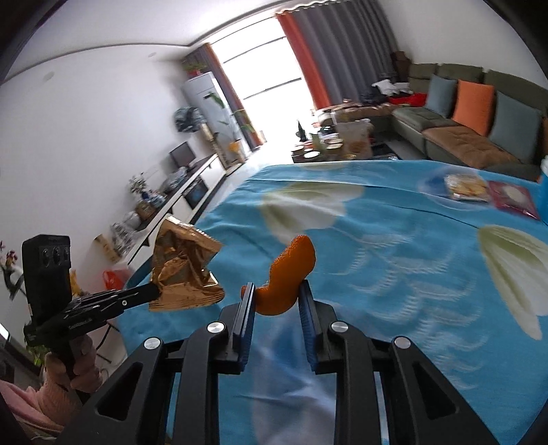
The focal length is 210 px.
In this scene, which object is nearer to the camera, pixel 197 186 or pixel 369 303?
pixel 369 303

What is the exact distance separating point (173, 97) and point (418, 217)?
362.3cm

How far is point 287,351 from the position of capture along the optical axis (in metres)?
0.152

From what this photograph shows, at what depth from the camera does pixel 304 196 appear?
311mm

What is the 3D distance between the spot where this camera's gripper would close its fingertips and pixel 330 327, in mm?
54

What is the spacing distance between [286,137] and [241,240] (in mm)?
3727

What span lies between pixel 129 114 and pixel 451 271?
2.923 meters

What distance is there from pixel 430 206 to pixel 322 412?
0.237m

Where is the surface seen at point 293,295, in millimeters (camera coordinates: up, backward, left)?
(-34, -118, -10)

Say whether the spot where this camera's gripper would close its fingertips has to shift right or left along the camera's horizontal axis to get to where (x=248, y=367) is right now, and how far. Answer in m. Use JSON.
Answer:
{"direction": "left", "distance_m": 0.024}

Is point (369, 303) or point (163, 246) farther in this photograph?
point (163, 246)

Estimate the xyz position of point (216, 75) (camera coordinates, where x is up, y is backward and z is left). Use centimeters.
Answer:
(276.0, -270.1, 101.3)

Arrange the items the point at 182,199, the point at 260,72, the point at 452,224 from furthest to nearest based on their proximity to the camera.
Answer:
the point at 260,72, the point at 182,199, the point at 452,224

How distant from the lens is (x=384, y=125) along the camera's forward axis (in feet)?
6.036

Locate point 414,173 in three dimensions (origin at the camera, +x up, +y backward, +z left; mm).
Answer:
(93, -249, -202)

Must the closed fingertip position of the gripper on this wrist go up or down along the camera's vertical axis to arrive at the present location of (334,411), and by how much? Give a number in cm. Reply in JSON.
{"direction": "down", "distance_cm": 8.2}

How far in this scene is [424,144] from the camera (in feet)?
3.946

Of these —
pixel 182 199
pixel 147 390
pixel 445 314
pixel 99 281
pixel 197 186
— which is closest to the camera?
pixel 147 390

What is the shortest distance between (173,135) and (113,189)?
132.0 centimetres

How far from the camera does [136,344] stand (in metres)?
0.206

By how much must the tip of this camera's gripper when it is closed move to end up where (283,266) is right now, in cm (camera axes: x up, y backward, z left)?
(2.0, 1.2, -0.3)

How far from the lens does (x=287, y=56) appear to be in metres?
2.586

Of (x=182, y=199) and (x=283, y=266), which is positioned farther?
(x=182, y=199)

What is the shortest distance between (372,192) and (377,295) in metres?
0.154

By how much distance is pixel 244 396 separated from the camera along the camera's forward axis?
132 millimetres

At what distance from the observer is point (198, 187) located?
2.326m

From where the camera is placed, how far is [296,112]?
132.42 inches
